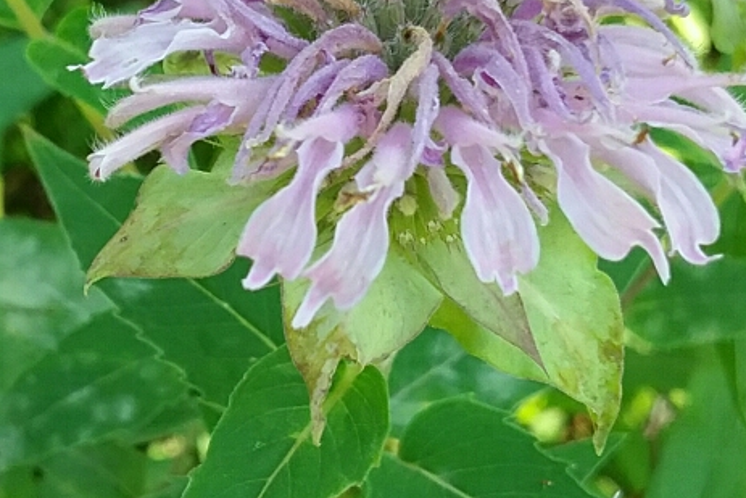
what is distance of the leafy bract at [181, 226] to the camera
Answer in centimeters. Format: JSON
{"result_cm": 12.7}
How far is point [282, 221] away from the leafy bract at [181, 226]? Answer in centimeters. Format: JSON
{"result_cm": 1.3}
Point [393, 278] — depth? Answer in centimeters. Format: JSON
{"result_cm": 12.6}
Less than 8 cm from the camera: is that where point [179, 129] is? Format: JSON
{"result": false}
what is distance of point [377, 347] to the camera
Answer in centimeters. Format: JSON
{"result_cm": 12.1}
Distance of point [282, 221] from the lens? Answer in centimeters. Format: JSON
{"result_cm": 11.6}
